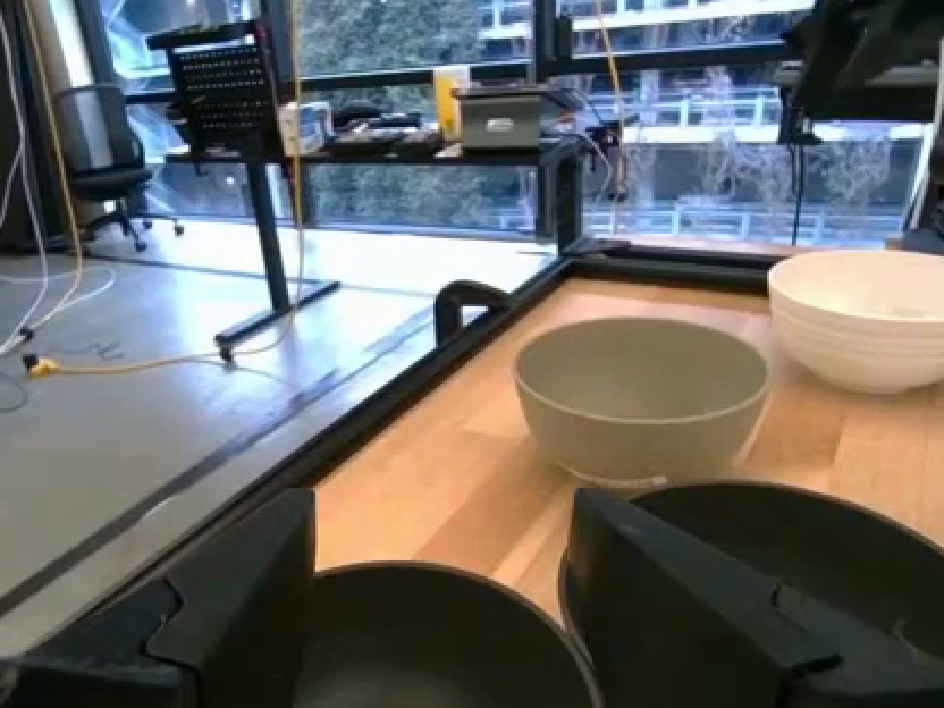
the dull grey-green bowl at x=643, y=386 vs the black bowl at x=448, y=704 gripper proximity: the black bowl
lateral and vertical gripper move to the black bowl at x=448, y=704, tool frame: right by 0.016 m / down by 0.163 m
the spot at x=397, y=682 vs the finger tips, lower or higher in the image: lower
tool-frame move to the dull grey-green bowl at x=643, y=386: right by 0.170 m / down by 0.113 m / forward by 0.383 m
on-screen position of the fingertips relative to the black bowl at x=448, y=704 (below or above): above
